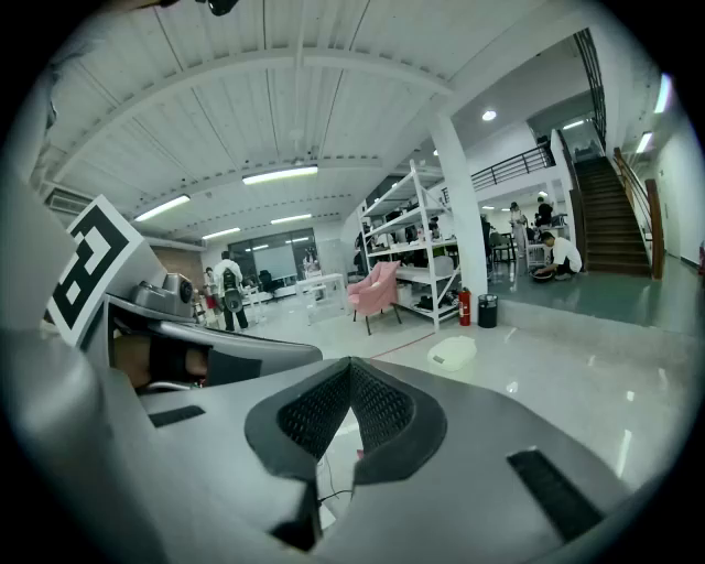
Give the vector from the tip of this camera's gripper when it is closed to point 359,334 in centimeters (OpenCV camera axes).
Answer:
(8.2, 67.3, 198.7)

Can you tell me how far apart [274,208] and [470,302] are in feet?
15.77

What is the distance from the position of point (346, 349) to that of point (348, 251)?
13.896 feet

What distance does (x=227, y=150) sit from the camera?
157.9 centimetres

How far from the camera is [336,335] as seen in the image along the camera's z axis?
217.6 centimetres

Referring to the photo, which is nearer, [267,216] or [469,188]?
[469,188]

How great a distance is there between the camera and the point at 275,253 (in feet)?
17.27

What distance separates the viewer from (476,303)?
5.529 feet

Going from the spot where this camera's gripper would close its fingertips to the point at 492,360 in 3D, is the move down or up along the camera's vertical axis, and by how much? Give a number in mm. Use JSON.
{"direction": "down", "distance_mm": 623}

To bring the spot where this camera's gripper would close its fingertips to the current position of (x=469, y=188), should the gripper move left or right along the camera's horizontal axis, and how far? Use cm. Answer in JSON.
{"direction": "right", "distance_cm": 132.0}

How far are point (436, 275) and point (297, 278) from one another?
4692mm

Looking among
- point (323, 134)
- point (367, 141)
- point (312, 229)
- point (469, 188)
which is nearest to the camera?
point (469, 188)

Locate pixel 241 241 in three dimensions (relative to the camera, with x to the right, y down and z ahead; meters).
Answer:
(-3.780, -1.241, 4.924)

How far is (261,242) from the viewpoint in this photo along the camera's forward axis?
510.1cm

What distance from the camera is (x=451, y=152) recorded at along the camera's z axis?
5.006 ft

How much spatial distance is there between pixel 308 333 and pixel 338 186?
3399 mm

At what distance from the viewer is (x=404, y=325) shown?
208.4 cm

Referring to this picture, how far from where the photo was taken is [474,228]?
1585 mm

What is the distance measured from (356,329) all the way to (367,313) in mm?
353

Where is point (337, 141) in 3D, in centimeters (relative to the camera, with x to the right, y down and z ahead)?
(-24.5, -206.5, 208.1)

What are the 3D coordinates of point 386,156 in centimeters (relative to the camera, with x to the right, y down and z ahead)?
(59.7, -225.7, 265.4)

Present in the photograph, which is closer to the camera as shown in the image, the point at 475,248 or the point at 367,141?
the point at 475,248

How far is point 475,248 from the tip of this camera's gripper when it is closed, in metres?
2.08

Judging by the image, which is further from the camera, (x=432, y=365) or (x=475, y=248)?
(x=475, y=248)

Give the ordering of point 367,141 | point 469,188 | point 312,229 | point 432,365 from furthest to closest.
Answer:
point 312,229
point 367,141
point 469,188
point 432,365

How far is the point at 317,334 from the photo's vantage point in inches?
90.80

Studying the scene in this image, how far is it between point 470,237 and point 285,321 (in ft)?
11.03
